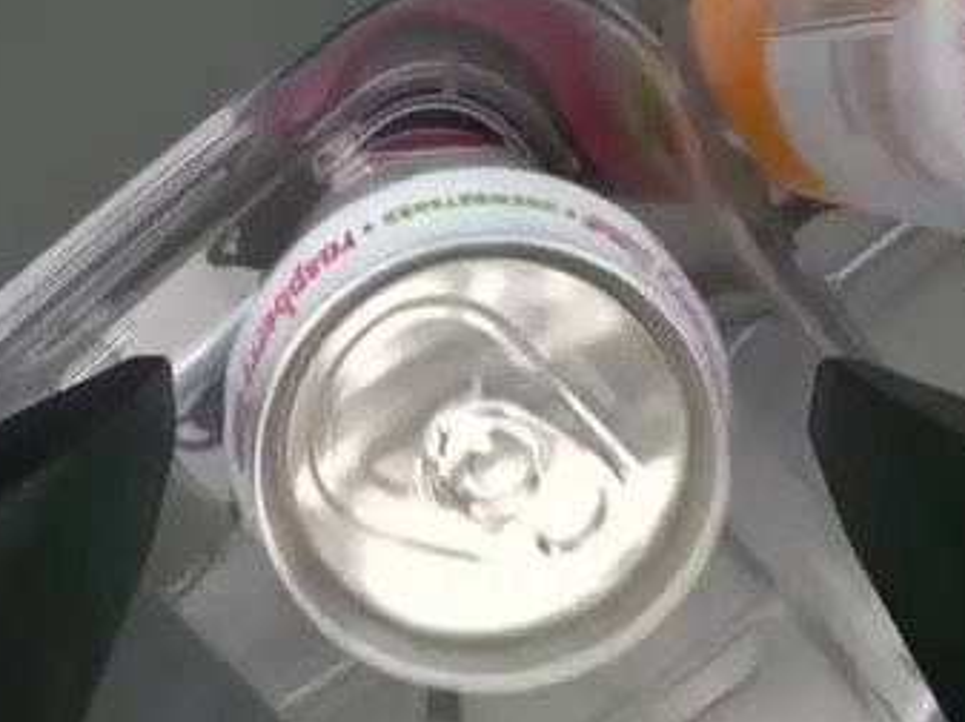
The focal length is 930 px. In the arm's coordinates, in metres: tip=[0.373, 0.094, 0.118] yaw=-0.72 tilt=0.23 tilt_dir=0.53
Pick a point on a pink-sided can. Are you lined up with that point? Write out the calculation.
Pink-sided can: at (485, 451)
Where the gripper would land: (506, 409)
Offset right in the picture ≈ -0.004 m
Offset up in the picture ≈ -0.001 m
Picture right, in the arm's axes = (cos(yaw), sin(yaw)) = (cos(-0.72), sin(-0.72)) = (0.752, -0.659)
Picture up, in the arm's axes = (-sin(yaw), cos(yaw)) = (0.659, 0.752)
Move = offset right × picture right + offset up × picture up = -0.004 × (0.752, -0.659) + (-0.001) × (0.659, 0.752) = (-0.004, 0.002) m
New position = tip + move = (0.373, 0.094) + (-0.004, 0.002) = (0.369, 0.096) m
Distance to move = √((-0.004)² + 0.002²) = 0.004 m
Lined up (within 0.02 m)? 0.004 < 0.02, so yes
